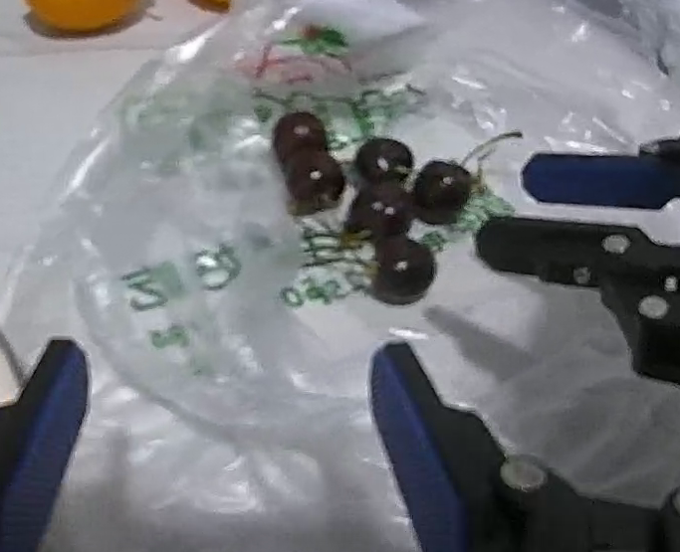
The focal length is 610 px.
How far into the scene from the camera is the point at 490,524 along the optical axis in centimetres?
7.8

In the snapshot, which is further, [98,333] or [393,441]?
[98,333]

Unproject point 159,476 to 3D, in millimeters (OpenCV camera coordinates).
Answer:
(-55, 66, 183)

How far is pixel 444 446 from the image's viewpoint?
92 mm

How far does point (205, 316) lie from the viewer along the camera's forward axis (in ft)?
0.75

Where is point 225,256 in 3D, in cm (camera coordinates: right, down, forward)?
(-4.7, -0.8, 25.0)

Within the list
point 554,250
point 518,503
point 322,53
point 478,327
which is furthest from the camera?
point 322,53

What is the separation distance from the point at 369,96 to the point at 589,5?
0.14 meters

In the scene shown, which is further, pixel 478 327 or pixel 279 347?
pixel 478 327

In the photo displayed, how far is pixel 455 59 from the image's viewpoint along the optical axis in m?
0.32

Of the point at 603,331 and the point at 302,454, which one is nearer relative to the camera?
the point at 302,454

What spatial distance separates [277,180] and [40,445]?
0.21 m

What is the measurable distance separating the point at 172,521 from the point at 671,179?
193 millimetres

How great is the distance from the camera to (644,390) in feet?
0.76

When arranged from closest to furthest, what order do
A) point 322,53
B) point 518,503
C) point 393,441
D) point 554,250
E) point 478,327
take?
point 518,503
point 393,441
point 554,250
point 478,327
point 322,53

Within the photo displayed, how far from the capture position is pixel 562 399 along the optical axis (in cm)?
22.9

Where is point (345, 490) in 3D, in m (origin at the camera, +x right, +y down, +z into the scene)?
(0.004, 0.070, 0.192)

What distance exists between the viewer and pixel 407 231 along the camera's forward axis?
263mm

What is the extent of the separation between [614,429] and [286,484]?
129mm

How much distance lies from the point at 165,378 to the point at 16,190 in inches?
4.99

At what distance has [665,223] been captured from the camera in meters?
0.28

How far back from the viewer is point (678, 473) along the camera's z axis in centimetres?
20.3

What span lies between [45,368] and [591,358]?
0.711ft
